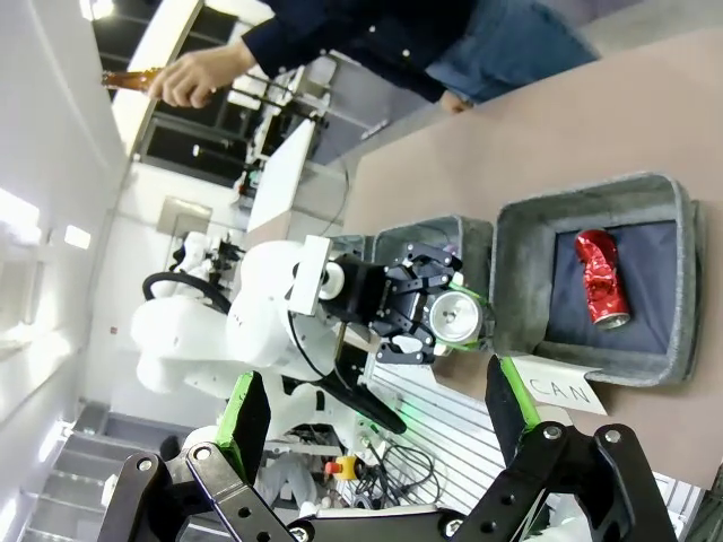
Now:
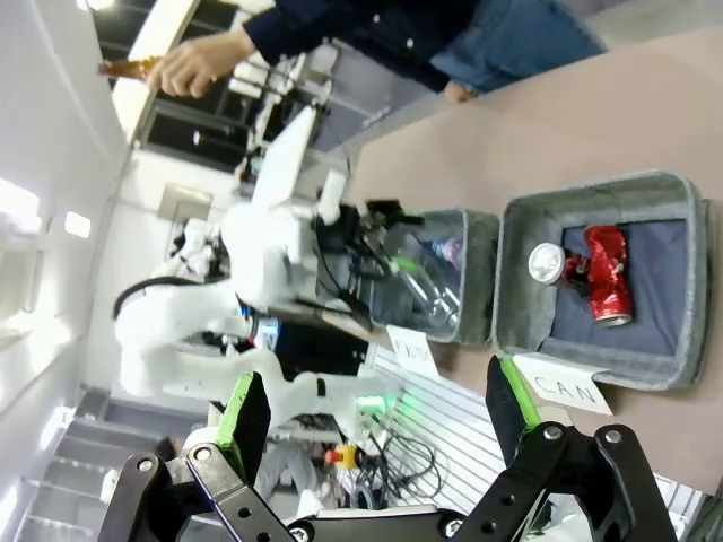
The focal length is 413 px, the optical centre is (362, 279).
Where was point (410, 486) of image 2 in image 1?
[409, 495]
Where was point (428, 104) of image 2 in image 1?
[425, 115]
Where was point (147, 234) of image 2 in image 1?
[146, 247]
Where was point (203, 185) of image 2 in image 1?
[202, 199]
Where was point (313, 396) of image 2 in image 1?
[312, 408]
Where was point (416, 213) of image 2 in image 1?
[413, 222]
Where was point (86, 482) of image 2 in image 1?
[85, 496]
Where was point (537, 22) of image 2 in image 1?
[529, 32]
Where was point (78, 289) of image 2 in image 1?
[78, 301]
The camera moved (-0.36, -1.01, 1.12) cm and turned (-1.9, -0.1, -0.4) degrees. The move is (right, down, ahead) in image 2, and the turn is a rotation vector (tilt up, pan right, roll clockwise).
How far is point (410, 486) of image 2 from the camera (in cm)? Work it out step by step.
Match in image 1: (409, 495)
Lens distortion: too large to triangulate
Depth ~ 94.2 cm
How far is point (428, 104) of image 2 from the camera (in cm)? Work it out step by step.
Match in image 1: (425, 115)
Lens distortion: too large to triangulate
Depth ~ 256.7 cm
